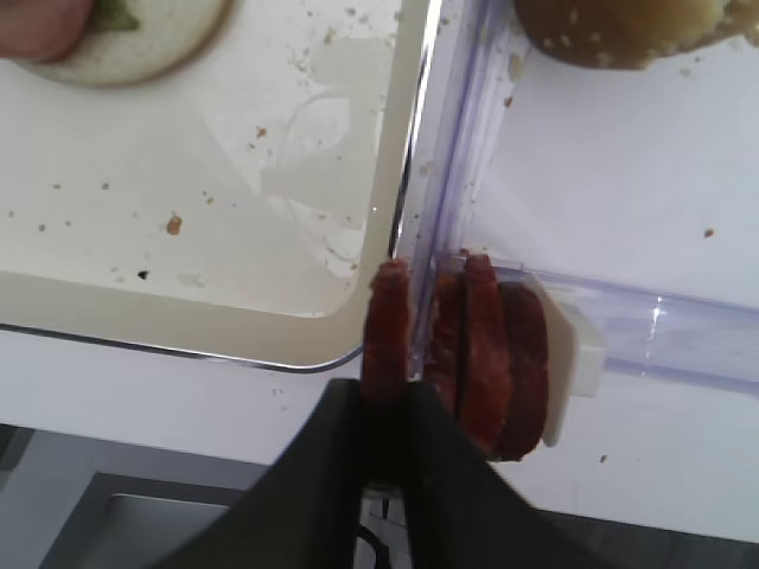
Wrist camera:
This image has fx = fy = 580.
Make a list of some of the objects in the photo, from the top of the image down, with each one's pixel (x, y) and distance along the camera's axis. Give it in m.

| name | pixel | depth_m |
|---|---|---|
| round bread slice | [170, 32] | 0.177 |
| bread bun | [588, 33] | 0.124 |
| beige tray | [238, 202] | 0.208 |

